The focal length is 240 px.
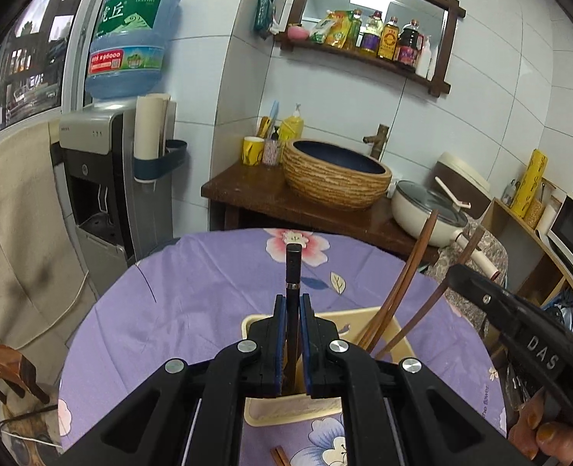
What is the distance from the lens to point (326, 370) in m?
0.07

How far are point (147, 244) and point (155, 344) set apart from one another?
22.76 inches

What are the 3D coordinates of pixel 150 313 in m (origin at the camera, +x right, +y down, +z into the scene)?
(-0.208, 0.120, 0.299)

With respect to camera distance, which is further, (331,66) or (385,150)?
(385,150)

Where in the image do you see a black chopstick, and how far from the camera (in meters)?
(293, 265), 0.111 meters

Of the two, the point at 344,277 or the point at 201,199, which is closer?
the point at 344,277

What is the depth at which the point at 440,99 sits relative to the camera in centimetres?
75.1

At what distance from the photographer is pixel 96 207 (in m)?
0.65

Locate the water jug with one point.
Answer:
(129,39)

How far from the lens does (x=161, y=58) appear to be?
497 mm

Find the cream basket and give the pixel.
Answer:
[294,411]

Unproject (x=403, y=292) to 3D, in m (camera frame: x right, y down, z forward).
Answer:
(0.108, 0.055, 0.195)

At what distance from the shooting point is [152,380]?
0.179ft

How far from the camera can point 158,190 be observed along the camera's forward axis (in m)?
0.72

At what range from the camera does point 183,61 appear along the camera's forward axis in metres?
0.55

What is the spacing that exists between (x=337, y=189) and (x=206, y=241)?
15.30 inches

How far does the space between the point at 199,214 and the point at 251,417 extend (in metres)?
0.74

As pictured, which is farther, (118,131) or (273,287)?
(118,131)

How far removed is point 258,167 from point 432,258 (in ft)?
2.36

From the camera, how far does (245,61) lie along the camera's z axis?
653 millimetres
